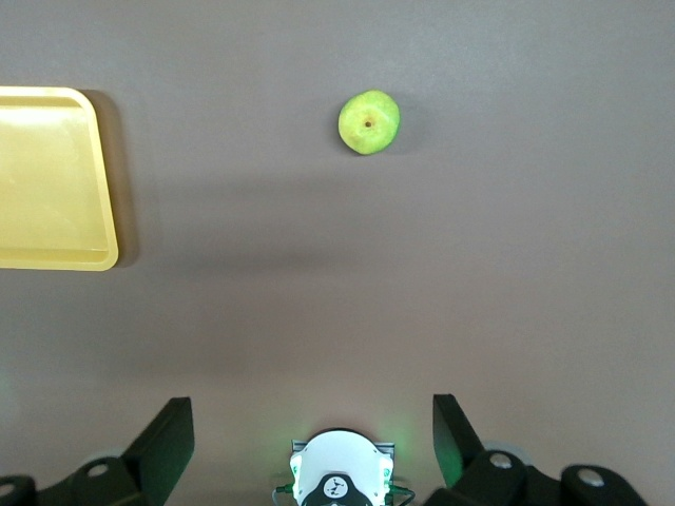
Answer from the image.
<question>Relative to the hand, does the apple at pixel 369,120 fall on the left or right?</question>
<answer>right</answer>
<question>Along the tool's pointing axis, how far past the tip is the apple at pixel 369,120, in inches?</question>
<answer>14.1</answer>
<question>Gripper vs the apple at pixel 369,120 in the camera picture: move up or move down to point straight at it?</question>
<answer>up</answer>
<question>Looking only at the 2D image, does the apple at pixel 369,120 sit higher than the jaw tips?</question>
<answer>yes</answer>
